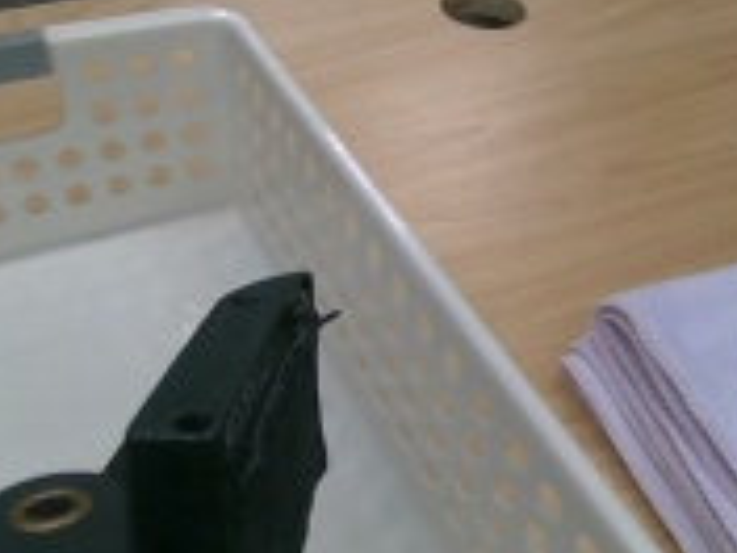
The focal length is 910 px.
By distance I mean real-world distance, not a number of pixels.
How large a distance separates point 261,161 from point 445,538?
0.148 meters

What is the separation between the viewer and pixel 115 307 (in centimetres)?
33.3

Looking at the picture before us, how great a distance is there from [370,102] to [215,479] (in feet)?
1.249

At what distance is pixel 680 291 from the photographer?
30.6 cm

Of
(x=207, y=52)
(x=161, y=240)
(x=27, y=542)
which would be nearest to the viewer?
(x=27, y=542)

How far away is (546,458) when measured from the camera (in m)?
0.198

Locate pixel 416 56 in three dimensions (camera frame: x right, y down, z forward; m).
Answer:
(0.026, -0.114, 0.473)

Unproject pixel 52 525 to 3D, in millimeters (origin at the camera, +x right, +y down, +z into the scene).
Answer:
(-22, 18, 66)

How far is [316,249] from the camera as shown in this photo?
0.302 meters

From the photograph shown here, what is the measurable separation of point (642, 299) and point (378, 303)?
9.4cm

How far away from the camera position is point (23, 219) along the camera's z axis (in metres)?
0.341

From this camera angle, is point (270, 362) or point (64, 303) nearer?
point (270, 362)

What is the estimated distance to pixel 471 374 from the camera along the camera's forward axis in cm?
22.2

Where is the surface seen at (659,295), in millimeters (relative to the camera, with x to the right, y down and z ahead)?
(99, 6, 302)

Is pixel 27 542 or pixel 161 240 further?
pixel 161 240

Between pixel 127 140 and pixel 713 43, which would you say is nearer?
pixel 127 140

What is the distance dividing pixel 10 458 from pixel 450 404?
0.462 ft

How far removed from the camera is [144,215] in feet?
1.184

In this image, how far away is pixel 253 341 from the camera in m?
0.086

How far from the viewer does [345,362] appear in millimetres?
303

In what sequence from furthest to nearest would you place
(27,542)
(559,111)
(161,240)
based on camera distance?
(559,111) → (161,240) → (27,542)

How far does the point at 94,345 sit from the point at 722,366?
0.211 metres

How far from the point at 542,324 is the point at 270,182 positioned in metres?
0.112
